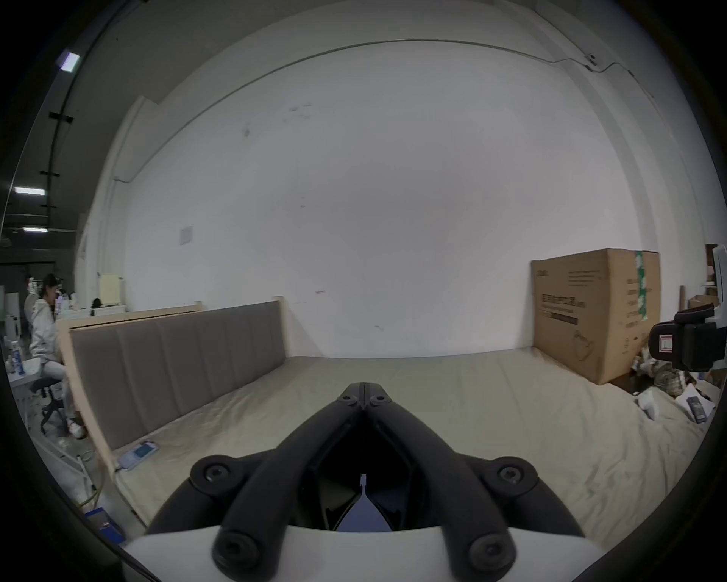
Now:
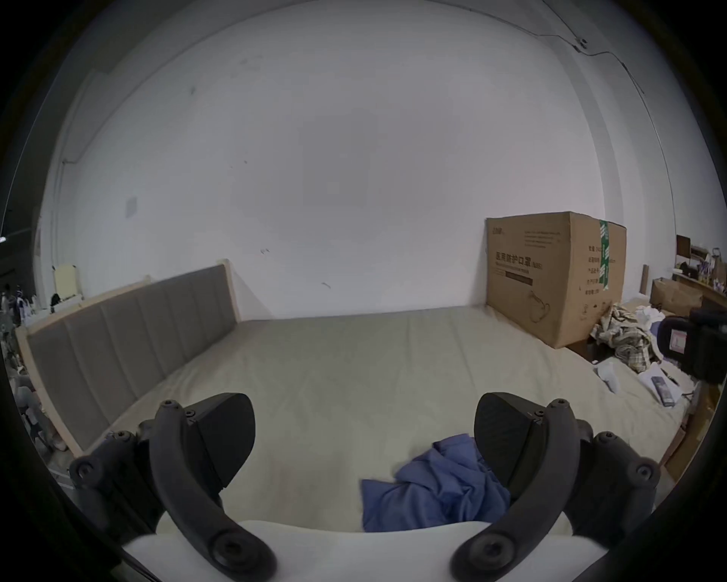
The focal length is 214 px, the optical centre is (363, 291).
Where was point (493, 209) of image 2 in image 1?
[536, 250]
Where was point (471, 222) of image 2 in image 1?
[517, 266]
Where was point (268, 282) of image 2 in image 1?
[322, 321]
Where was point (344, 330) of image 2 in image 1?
[396, 371]
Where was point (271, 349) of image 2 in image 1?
[324, 385]
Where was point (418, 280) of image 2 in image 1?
[468, 324]
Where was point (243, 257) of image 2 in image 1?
[299, 295]
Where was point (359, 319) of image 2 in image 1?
[410, 362]
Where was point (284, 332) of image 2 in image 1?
[336, 370]
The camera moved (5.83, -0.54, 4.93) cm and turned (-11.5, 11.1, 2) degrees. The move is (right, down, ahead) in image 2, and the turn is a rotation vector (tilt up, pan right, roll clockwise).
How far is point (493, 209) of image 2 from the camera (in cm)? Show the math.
Match in image 1: (536, 250)
Lens distortion: too large to triangulate
Depth by eye ≈ 101.7 cm
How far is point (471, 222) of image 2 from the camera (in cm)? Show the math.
Match in image 1: (517, 266)
Lens distortion: too large to triangulate
Depth by eye ≈ 104.8 cm
